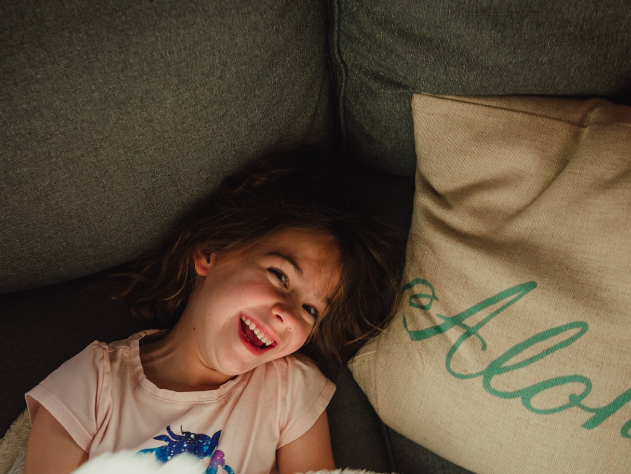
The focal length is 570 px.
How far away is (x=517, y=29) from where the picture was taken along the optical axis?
783 millimetres

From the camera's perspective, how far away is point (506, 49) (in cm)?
80

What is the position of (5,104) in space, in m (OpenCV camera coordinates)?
(-0.38, -0.16, 0.67)

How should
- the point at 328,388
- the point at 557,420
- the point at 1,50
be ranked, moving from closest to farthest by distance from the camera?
the point at 1,50 → the point at 557,420 → the point at 328,388

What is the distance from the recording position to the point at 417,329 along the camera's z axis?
2.77 ft

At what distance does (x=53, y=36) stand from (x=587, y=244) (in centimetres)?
70

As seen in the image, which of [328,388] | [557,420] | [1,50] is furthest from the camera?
[328,388]

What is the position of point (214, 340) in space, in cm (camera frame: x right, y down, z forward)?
(-16, 16, 90)

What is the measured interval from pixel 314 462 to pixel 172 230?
1.41 feet

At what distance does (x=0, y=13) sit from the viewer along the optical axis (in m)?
0.63

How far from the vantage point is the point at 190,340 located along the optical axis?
3.10 feet

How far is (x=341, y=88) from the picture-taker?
0.95 metres

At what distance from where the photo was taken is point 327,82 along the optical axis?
93 cm

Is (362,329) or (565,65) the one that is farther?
(362,329)

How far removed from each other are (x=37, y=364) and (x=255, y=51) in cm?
60

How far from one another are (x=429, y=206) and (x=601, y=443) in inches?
15.0

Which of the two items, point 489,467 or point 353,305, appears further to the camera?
point 353,305

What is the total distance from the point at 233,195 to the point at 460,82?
14.9 inches

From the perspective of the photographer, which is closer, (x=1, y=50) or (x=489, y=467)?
(x=1, y=50)

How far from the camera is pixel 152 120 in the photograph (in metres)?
0.75

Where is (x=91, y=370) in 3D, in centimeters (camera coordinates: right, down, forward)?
(-34, 21, 87)

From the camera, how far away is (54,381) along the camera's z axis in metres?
0.85

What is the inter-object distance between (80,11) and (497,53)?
0.55 m
